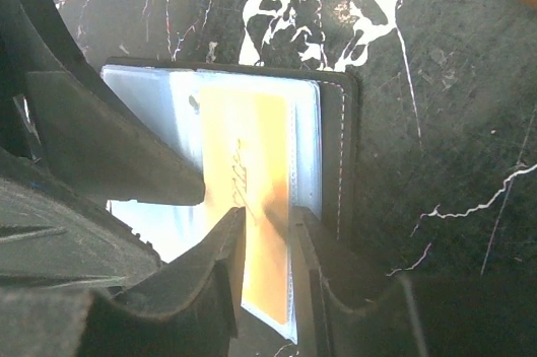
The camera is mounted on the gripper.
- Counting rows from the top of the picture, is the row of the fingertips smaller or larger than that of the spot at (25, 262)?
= smaller
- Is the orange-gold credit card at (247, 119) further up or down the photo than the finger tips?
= up
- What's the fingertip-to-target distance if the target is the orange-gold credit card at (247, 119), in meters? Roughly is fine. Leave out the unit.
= 0.04
